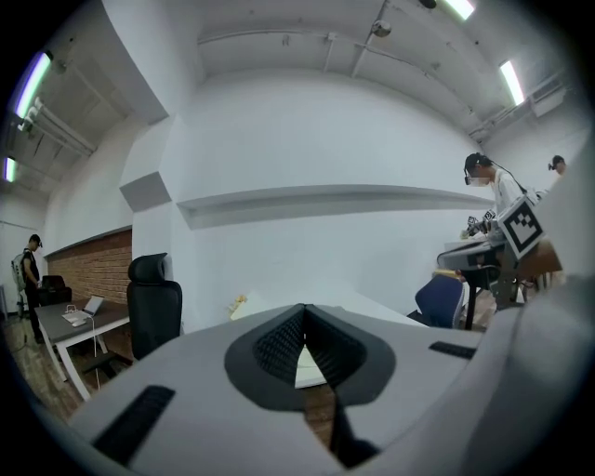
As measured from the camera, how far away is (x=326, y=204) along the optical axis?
955mm

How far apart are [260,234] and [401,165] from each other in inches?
46.37

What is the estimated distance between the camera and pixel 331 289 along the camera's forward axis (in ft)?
2.947

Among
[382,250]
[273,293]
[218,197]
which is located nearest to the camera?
[218,197]

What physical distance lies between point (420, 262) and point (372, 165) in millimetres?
924

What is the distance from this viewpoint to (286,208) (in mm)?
921

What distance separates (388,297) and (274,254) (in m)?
0.916

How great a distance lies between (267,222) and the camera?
89.8cm

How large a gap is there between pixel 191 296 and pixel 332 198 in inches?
45.41

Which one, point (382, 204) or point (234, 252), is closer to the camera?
point (234, 252)

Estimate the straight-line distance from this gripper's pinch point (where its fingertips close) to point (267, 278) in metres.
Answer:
0.808

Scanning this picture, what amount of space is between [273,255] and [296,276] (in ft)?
0.650

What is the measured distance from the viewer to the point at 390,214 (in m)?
1.009

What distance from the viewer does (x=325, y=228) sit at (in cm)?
93.7

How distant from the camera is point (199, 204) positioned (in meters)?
0.795

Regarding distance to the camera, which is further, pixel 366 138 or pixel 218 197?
pixel 366 138

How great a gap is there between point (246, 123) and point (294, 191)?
0.624 m

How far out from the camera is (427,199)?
108.7cm

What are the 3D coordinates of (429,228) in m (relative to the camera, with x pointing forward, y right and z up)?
(1.054, 1.237, 0.093)

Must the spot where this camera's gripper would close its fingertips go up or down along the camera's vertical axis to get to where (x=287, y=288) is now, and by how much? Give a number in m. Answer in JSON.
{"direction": "down", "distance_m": 0.272}

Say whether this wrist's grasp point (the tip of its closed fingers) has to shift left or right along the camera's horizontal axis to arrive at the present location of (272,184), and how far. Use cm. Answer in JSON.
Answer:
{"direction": "left", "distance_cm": 16.2}

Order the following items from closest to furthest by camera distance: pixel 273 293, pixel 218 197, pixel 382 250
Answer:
1. pixel 218 197
2. pixel 273 293
3. pixel 382 250

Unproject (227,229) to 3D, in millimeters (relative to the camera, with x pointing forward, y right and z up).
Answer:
(865, -479, 58)

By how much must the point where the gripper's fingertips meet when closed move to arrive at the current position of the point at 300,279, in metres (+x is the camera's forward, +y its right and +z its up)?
(0.774, -0.003, -0.214)

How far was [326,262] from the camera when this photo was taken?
91.3 cm

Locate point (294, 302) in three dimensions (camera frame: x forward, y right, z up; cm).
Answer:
(86.3, -3.7, -42.0)
